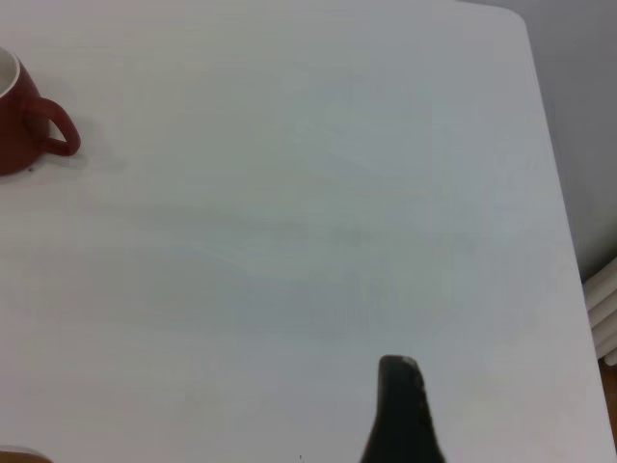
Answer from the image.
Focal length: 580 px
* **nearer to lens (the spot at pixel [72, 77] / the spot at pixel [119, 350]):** spot at pixel [119, 350]
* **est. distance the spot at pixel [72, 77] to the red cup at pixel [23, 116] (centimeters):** 13
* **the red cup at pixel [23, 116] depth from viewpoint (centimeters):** 49
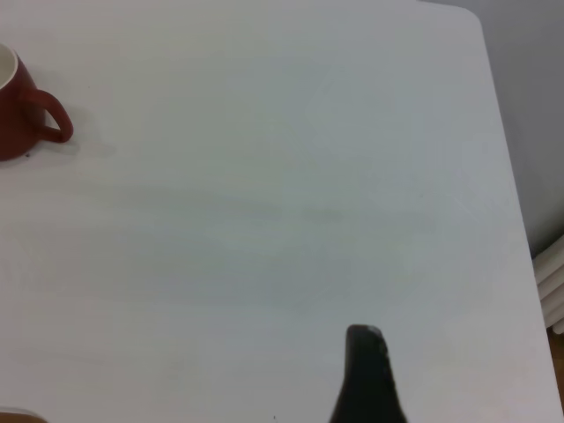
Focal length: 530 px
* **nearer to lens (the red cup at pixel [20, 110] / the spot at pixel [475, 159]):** red cup at pixel [20, 110]
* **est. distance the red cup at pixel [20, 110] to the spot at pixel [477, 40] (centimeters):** 55
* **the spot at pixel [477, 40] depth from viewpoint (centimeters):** 70
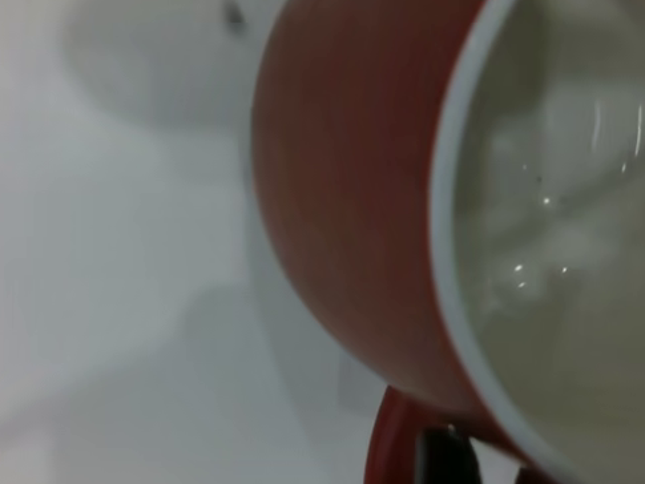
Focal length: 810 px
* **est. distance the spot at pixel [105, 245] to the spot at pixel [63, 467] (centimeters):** 5
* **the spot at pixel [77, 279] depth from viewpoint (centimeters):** 16
